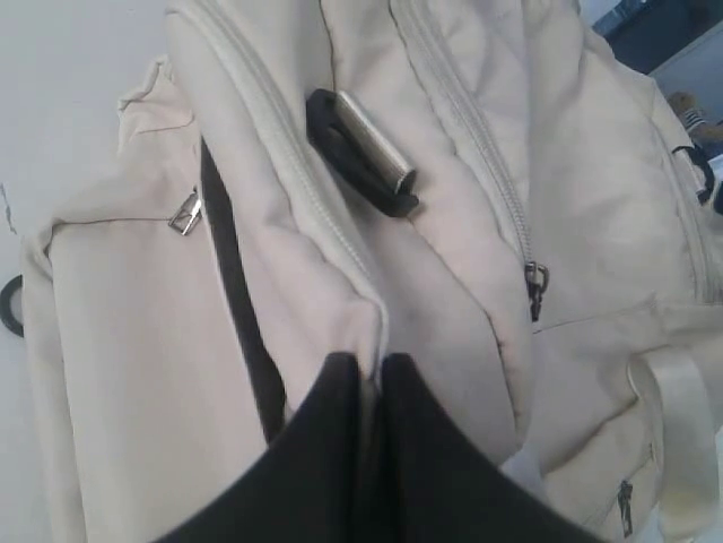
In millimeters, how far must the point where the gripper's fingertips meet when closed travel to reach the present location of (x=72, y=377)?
182

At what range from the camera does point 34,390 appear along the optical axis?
24.7cm

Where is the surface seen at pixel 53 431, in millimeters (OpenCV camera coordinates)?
(-131, 79, 241)

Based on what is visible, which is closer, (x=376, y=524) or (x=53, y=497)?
(x=376, y=524)

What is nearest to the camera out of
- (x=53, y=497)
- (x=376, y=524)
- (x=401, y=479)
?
(x=401, y=479)

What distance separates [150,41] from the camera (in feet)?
1.298

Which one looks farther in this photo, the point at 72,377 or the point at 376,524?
the point at 72,377

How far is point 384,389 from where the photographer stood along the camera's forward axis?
3.95 inches

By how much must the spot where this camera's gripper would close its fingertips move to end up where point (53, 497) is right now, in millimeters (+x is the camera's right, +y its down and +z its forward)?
(-127, 71, 111)

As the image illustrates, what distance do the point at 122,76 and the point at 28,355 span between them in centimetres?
19.5

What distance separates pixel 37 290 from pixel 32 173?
0.070 meters

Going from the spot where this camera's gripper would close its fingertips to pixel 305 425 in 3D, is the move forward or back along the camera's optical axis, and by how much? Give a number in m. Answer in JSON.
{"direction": "back", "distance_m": 0.033}

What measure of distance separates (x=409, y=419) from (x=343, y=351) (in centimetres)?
3.5

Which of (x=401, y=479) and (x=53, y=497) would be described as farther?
(x=53, y=497)

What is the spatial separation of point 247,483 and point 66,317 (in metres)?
0.221

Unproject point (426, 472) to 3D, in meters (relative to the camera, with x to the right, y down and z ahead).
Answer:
(0.009, 0.030, 0.074)

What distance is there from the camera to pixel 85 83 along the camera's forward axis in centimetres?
34.9

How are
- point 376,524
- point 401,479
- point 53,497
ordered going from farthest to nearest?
point 53,497 → point 376,524 → point 401,479

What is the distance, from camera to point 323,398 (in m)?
0.094

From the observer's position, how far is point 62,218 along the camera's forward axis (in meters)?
0.277

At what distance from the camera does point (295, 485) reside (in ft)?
0.231

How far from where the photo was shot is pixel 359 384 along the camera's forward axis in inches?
4.06

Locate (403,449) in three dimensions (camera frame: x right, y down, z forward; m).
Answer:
(0.006, 0.029, 0.080)

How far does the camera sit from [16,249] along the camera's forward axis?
10.69 inches
